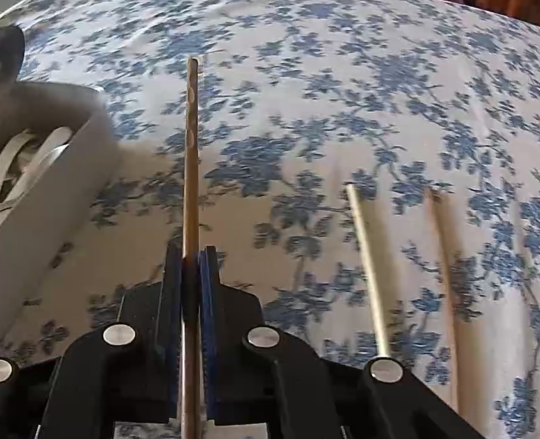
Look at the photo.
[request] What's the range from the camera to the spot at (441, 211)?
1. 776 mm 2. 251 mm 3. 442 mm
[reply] 2
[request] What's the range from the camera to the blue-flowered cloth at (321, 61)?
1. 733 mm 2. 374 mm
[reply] 2
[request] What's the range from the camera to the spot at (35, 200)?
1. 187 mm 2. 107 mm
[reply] 1
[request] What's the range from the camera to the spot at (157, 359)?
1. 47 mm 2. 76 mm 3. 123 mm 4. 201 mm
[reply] 2
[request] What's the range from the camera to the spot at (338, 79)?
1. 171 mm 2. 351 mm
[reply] 2
